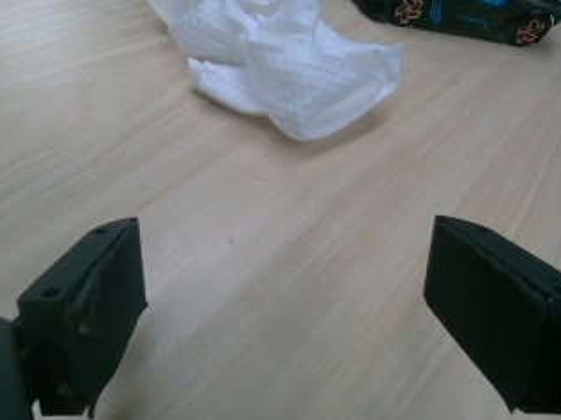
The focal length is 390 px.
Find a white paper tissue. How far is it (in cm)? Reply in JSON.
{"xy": [275, 67], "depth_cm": 14.9}
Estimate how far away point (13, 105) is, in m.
0.151
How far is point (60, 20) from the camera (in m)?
0.183
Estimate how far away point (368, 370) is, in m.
0.126
